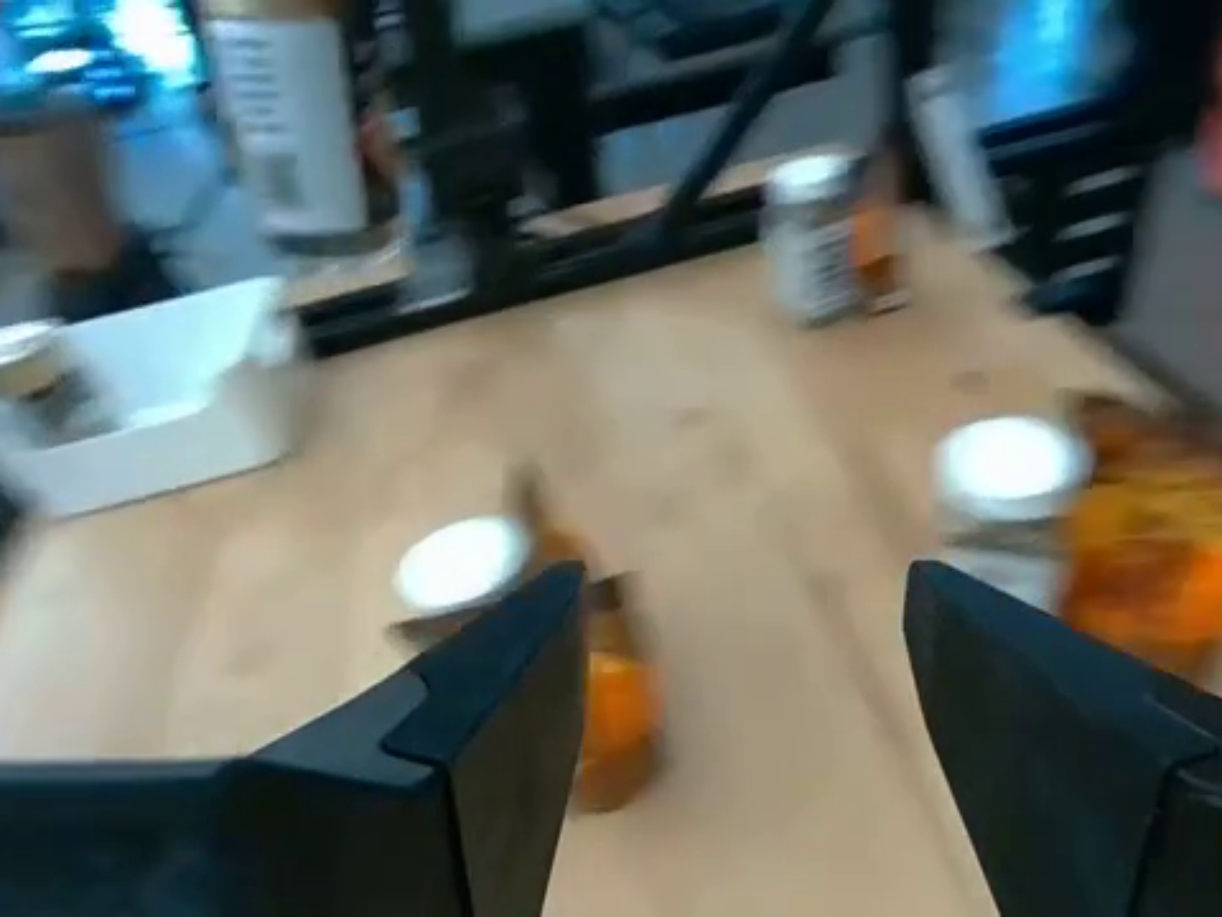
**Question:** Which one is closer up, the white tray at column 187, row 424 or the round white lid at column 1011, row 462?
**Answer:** The round white lid is the nearer one.

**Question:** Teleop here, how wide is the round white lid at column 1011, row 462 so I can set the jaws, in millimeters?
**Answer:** Something like 51 millimeters.

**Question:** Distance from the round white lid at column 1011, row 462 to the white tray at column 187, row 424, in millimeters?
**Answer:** Close to 496 millimeters.

